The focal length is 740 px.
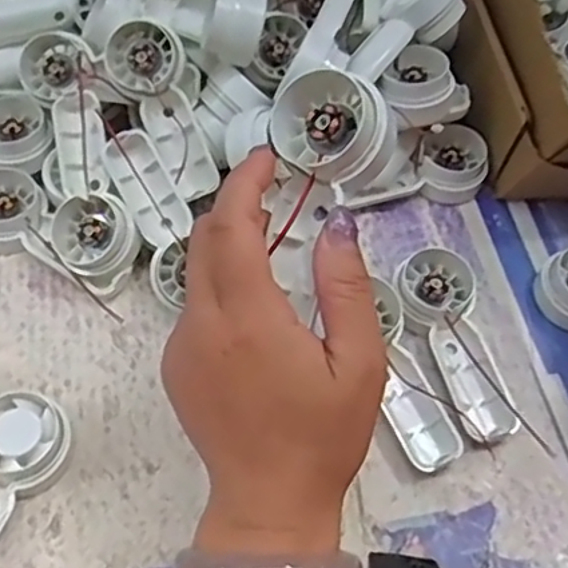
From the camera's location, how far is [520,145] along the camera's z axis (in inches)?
17.30

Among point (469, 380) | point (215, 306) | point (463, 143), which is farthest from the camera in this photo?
point (463, 143)

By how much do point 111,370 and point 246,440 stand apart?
16.7 centimetres

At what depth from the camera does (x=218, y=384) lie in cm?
26.9

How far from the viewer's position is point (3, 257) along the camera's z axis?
0.444 metres

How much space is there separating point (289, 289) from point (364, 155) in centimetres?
6.3

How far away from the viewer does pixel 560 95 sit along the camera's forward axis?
0.395 meters

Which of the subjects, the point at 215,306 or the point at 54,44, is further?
the point at 54,44

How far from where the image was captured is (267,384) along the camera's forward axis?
0.261 m

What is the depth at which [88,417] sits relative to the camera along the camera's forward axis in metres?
0.399

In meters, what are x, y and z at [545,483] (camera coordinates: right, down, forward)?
(0.136, 0.102, 0.399)

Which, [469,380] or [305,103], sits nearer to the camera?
[305,103]

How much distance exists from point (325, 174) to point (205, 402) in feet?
0.333

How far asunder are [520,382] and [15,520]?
0.277 metres

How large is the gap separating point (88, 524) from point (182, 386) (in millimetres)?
129

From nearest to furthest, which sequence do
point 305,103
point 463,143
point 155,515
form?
point 305,103
point 155,515
point 463,143

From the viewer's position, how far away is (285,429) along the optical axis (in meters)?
0.264

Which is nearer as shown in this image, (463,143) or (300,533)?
(300,533)

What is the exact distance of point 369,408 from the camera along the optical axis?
0.274m

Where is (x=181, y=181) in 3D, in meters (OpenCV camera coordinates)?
(-0.064, -0.064, 0.454)

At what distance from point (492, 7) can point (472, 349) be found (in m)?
0.211

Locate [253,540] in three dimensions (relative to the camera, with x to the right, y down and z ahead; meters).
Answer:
(-0.011, 0.090, 0.271)

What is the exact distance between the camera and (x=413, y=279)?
44.0 cm
